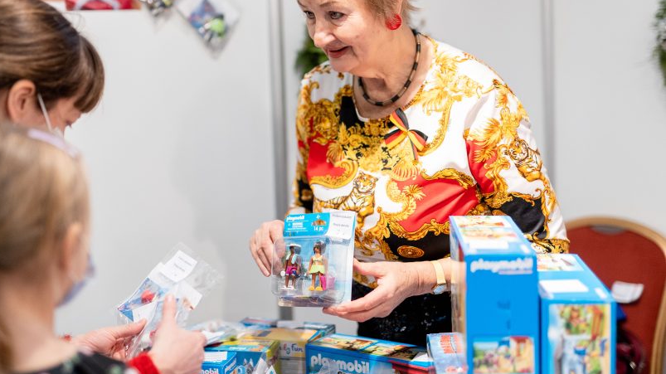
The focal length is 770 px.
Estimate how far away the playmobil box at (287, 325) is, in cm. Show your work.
Edge pixels: (240, 322), (335, 330)
Actual size ≈ 25.4 cm
Size in the image = √((335 - 240)² + (330 - 322)²) = 95 px
Distance from the camera = focal length · actual size / size in the image = 770 · 25.4 / 95 = 205.9 cm
